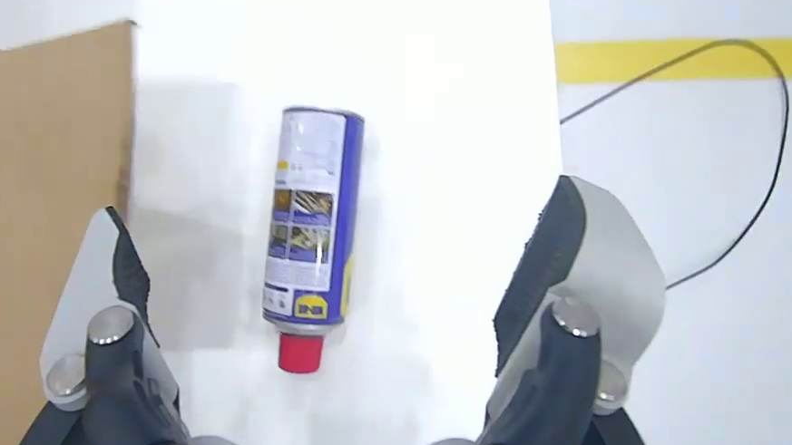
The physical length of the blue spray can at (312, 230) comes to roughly 19.1 centimeters.
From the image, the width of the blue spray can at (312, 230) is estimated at 6.0 centimeters.
